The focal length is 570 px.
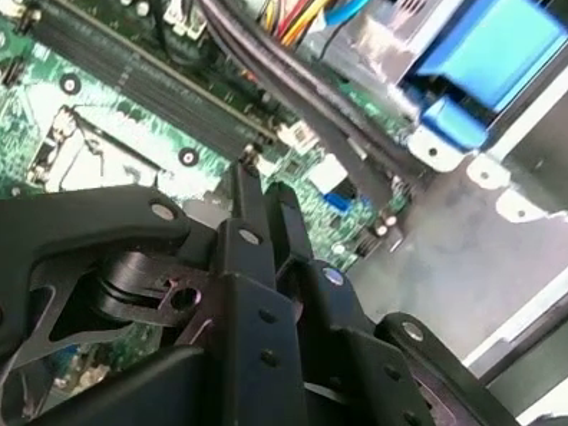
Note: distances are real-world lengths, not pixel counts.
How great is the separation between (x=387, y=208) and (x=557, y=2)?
184mm

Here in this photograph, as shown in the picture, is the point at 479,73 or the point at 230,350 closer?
the point at 230,350

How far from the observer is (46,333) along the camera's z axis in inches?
3.73

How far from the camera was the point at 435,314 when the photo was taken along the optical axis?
0.880ft

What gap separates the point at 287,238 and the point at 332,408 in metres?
0.06

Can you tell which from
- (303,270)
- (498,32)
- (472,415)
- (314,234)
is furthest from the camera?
(314,234)

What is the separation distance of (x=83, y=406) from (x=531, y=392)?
0.17 m

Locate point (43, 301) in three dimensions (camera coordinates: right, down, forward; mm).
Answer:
(-41, 15, 92)

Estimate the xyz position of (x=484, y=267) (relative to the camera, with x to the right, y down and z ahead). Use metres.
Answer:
(0.086, 0.024, 0.258)

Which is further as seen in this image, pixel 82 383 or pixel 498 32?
pixel 82 383

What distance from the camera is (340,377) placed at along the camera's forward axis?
0.10 m

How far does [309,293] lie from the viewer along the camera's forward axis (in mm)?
125

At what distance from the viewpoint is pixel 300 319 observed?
123 mm

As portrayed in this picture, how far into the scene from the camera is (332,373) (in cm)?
10.3

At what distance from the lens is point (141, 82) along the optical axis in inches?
11.47

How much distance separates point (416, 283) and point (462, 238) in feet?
0.10

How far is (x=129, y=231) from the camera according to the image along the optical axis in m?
0.10

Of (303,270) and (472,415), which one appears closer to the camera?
(472,415)

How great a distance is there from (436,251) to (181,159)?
144 millimetres

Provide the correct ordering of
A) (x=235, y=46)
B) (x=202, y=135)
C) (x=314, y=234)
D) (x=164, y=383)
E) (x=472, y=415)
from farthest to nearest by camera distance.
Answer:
1. (x=314, y=234)
2. (x=202, y=135)
3. (x=235, y=46)
4. (x=472, y=415)
5. (x=164, y=383)

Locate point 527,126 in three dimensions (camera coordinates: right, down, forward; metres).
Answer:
(0.070, -0.025, 0.176)

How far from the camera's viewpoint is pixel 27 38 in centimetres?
28.3
